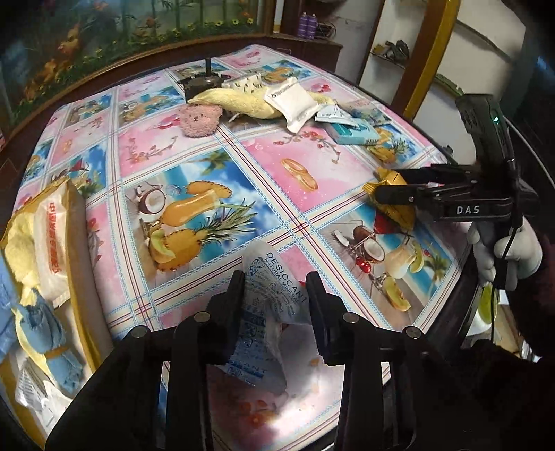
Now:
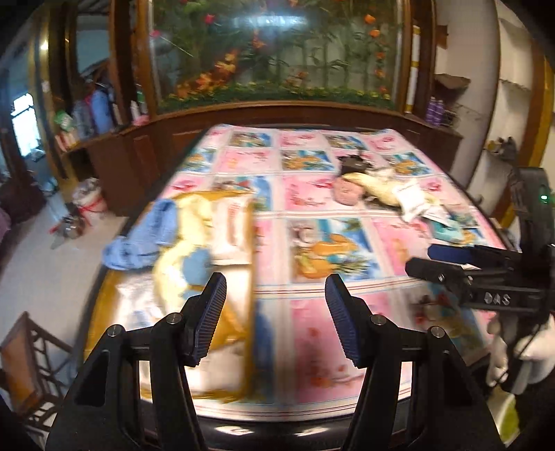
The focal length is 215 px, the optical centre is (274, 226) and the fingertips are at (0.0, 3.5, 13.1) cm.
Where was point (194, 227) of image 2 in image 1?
[24, 265]
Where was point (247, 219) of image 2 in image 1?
[67, 219]
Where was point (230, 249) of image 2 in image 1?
[57, 280]
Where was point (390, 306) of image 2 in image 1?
[312, 264]
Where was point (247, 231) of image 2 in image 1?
[70, 237]
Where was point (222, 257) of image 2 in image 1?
[54, 295]
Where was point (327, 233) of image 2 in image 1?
[180, 186]
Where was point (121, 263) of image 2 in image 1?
out of view
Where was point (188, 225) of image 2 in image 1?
[18, 264]
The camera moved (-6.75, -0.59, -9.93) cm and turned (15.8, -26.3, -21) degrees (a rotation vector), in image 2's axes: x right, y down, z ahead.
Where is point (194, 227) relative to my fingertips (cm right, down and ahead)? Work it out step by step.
Match in image 1: (24, 265)
Lens distortion: too large to triangulate
Depth by eye ≈ 27.9 cm
Right of the camera ≈ -11.0 cm
Down from the camera ≈ 0.1 cm
From the fingertips = (right, down, depth) - fingertips = (-11.0, 0.1, 27.9) - (0.0, 3.5, 13.1) = (-11.0, -3.4, 14.8) cm
Between the fingers? no
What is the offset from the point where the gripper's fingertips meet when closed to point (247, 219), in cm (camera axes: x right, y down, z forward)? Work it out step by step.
Match in image 1: (67, 219)
Lens distortion: too large to triangulate
Depth by eye ≈ 29.0 cm
Right of the camera ≈ -3.8 cm
Down from the camera ≈ -1.1 cm
From the fingertips = (right, down, depth) - fingertips = (-3.8, -1.1, 29.0) - (0.0, 3.5, 13.1) = (-3.8, -4.6, 15.9) cm
Between the fingers? no
